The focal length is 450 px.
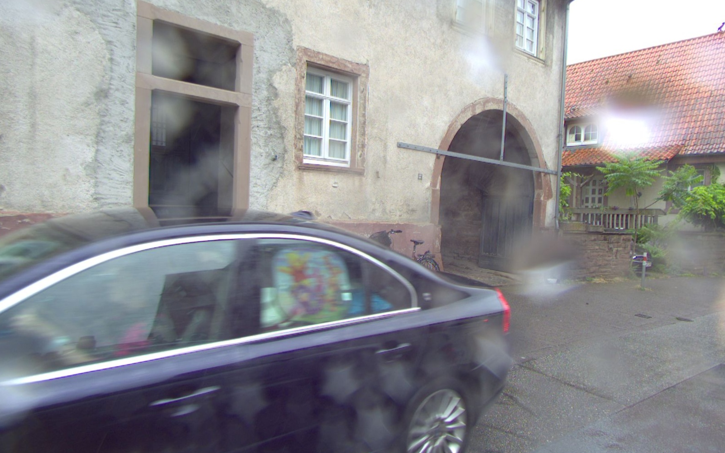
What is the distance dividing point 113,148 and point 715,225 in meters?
18.5

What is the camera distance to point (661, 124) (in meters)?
19.0

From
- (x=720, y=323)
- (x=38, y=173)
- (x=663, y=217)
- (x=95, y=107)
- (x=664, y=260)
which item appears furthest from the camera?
(x=663, y=217)

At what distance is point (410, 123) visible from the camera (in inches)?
319

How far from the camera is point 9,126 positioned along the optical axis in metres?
4.47

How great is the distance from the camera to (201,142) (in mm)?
7484

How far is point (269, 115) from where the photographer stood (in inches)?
248

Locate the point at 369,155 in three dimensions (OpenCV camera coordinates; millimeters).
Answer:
(117, -1155, 7526)

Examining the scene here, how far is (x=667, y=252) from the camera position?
617 inches

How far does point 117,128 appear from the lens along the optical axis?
16.6 ft

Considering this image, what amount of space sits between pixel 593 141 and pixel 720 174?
492cm

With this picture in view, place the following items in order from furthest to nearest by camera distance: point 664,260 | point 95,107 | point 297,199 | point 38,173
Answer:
point 664,260 > point 297,199 > point 95,107 > point 38,173

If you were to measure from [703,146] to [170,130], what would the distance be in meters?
18.8

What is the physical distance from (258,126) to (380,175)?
236 cm

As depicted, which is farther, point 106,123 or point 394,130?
point 394,130

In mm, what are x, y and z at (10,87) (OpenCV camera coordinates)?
(-3611, -1368, 4450)

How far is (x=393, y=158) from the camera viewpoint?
7.85 meters

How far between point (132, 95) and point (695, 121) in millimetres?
20855

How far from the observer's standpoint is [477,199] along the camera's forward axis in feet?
41.1

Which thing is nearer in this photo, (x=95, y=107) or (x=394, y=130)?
(x=95, y=107)

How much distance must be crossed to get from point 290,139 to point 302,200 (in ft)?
2.92

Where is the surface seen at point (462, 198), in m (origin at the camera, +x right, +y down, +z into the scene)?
(2.85, -0.78, 12.92)

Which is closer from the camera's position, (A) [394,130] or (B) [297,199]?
(B) [297,199]
